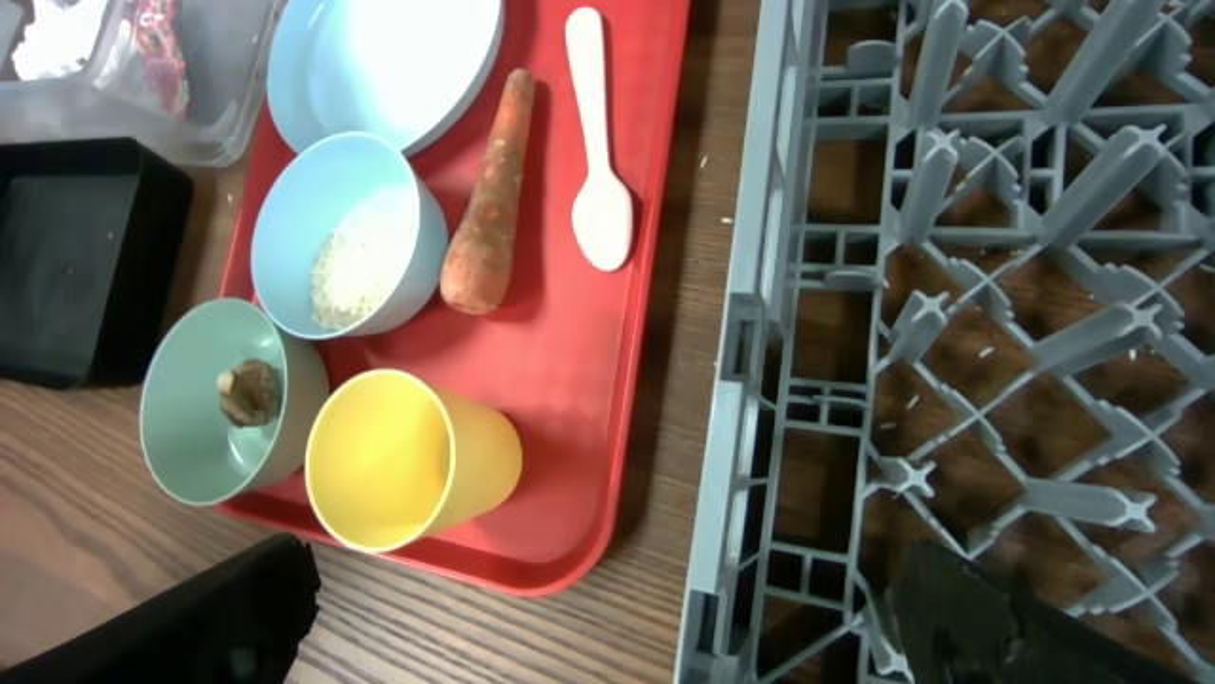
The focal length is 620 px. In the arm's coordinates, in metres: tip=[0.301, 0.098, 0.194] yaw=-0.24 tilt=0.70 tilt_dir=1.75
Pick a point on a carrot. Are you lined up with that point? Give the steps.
Carrot: at (479, 263)
Spot straight below the gripper: (710, 516)
Gap right in the image: about -0.125 m
Gap up in the image: about 0.117 m
Image right, in the arm's axes = (cos(yaw), sin(yaw)) = (cos(-0.24), sin(-0.24)) = (0.971, -0.238)
Image up, in the arm's axes = (-sin(yaw), cos(yaw)) = (0.238, 0.971)
Move = gap right * image right + gap up * image up = -0.125 * (0.971, -0.238) + 0.117 * (0.238, 0.971) = (-0.094, 0.143) m
Goal = tip + move = (0.301, 0.098) + (-0.094, 0.143) = (0.207, 0.241) m
Length of the move = sqrt((-0.094)^2 + 0.143^2) = 0.171 m
Lined up (within 0.02 m)? 0.171 >= 0.02, so no
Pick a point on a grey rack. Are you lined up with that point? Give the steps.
Grey rack: at (800, 111)
Spot straight below the gripper: (710, 516)
Gap right in the image: about 0.034 m
Gap up in the image: about 0.160 m
Image right, in the arm's axes = (cos(yaw), sin(yaw)) = (cos(-0.24), sin(-0.24)) = (0.971, -0.238)
Image up, in the arm's axes = (-sin(yaw), cos(yaw)) = (0.238, 0.971)
Move = gap right * image right + gap up * image up = 0.034 * (0.971, -0.238) + 0.160 * (0.238, 0.971) = (0.071, 0.147) m
Goal = tip + move = (0.301, 0.098) + (0.071, 0.147) = (0.372, 0.245) m
Length of the move = sqrt(0.071^2 + 0.147^2) = 0.163 m
Lined up (within 0.02 m)? 0.163 >= 0.02, so no
